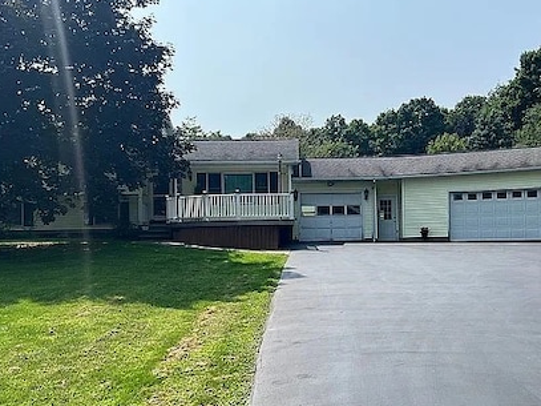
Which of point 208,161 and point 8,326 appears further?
point 208,161

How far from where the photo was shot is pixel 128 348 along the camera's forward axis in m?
6.54

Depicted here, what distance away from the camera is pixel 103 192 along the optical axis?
60.6 ft

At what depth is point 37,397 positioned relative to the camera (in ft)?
16.3

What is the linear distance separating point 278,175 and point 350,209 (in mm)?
3243

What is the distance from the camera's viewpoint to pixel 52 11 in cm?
1631

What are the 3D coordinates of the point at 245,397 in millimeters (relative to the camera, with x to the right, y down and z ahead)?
(-213, 1654, 4847)

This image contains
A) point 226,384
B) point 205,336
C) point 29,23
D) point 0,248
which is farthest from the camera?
point 0,248

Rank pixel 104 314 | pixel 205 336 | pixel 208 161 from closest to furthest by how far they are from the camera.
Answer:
pixel 205 336 < pixel 104 314 < pixel 208 161

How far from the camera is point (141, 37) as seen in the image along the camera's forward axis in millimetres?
18024

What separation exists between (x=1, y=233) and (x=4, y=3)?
9874 mm

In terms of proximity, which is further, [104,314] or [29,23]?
[29,23]

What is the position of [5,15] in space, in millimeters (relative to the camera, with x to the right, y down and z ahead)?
(-6777, -4812, 15921)

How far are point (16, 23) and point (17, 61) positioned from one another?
3.14 feet

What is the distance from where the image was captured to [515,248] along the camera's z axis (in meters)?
18.1

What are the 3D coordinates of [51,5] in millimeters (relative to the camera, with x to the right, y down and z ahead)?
(-5799, -5223, 16340)

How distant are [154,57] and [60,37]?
2762 millimetres

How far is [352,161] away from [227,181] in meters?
5.52

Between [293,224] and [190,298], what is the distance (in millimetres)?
11788

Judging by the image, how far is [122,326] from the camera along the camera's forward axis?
7609 mm

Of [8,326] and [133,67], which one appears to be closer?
[8,326]

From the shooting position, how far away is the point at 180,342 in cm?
676

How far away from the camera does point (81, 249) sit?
17924 millimetres
